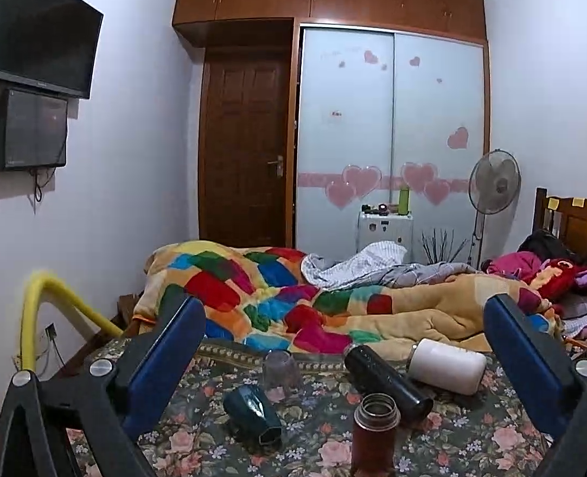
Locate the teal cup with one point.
254,415

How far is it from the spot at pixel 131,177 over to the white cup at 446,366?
~2.06 m

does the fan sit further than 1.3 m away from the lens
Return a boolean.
True

